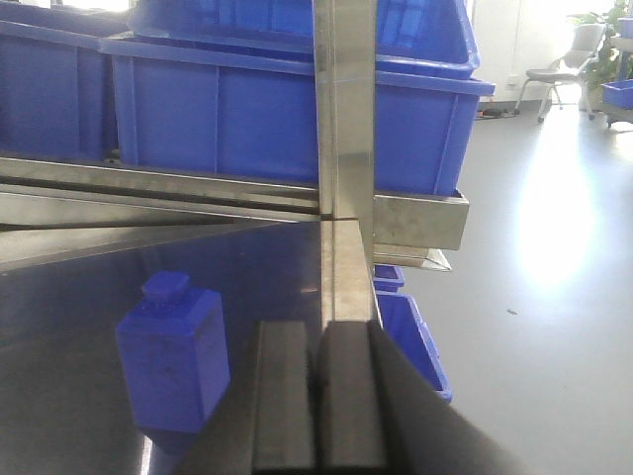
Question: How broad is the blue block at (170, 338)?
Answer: ~52 mm

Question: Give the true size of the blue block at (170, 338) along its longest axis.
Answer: ~86 mm

